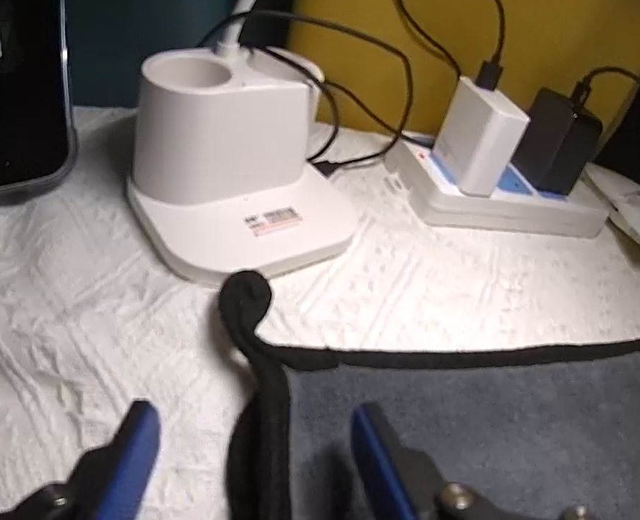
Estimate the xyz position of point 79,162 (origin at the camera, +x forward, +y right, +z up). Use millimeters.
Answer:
(218, -136, 60)

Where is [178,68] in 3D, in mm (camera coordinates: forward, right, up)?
(181, -62, 91)

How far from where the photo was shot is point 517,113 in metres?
0.224

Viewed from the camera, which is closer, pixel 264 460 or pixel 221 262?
pixel 264 460

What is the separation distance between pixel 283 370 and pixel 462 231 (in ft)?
0.539

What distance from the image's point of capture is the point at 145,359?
5.73 inches

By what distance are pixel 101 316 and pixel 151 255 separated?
40 mm

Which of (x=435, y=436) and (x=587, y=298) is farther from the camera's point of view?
(x=587, y=298)

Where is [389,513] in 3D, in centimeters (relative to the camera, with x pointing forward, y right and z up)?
(8.1, 1.7, -5.3)

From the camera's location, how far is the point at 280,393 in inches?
5.36

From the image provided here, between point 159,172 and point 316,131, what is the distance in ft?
0.442

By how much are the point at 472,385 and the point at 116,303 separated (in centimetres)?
15.0

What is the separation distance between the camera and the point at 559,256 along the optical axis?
0.915 ft

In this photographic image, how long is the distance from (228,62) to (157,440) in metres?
0.167

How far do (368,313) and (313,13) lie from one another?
0.189m

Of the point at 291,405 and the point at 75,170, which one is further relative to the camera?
the point at 75,170

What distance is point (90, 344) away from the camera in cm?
14.3

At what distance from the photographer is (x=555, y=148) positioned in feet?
0.873

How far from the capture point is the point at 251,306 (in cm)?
15.9

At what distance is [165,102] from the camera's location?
0.167 m

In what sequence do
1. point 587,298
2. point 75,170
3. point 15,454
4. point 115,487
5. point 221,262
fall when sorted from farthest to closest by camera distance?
point 587,298 → point 75,170 → point 221,262 → point 15,454 → point 115,487

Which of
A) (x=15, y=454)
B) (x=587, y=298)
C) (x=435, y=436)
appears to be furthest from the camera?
(x=587, y=298)

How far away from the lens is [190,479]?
0.391ft
